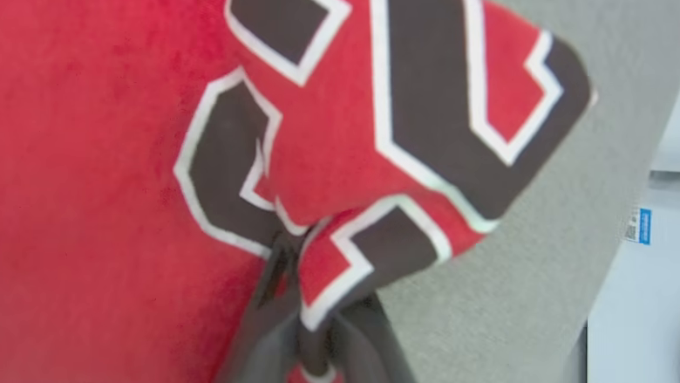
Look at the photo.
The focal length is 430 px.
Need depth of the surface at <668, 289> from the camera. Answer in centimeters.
82.4
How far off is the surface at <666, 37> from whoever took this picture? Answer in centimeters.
30.4
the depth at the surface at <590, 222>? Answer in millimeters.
275
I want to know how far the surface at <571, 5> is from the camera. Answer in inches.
9.3
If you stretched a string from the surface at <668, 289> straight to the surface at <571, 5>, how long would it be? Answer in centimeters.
82.0
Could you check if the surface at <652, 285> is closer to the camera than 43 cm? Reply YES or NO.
NO
